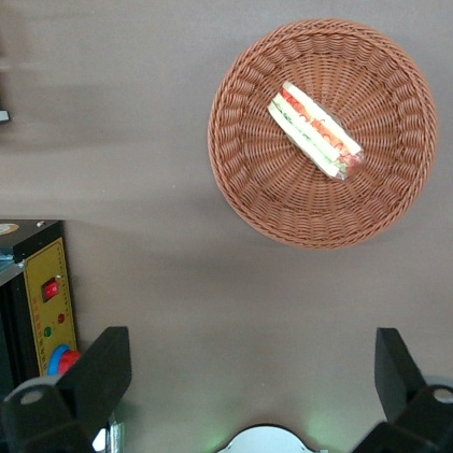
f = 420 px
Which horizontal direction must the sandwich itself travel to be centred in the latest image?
left
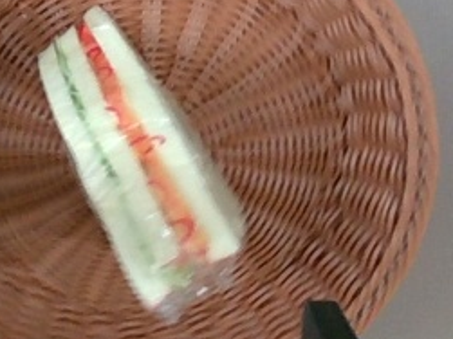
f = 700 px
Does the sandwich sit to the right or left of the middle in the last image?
left
